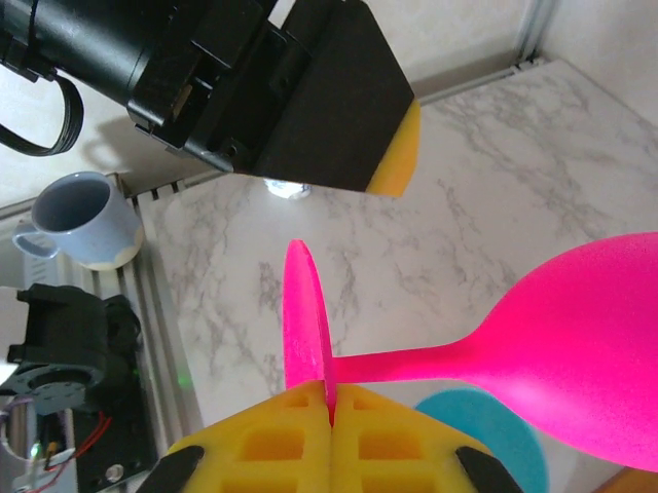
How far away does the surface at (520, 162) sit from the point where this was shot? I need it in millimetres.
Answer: 559 millimetres, roughly.
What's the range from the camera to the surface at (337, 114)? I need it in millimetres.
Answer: Looks like 123 millimetres.
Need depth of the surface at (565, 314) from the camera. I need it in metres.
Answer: The camera is 0.115 metres from the surface at (565, 314).
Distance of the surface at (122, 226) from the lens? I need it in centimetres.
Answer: It's 46.7 centimetres away.
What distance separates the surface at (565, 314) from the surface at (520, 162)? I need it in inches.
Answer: Just about 19.9 inches.
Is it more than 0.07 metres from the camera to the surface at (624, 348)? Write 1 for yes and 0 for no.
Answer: 1
